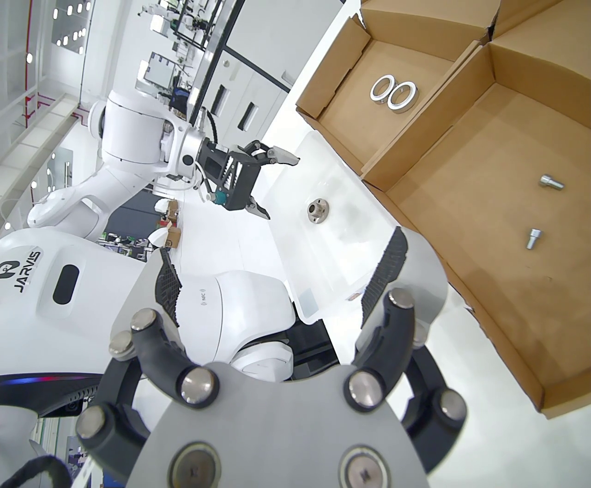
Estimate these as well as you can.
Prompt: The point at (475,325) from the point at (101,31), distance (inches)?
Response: 305.4

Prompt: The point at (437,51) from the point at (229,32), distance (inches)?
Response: 27.9

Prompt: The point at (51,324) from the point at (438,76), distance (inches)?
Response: 26.9

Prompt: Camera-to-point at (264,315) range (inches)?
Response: 19.5

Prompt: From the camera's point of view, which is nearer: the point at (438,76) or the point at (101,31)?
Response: point at (438,76)

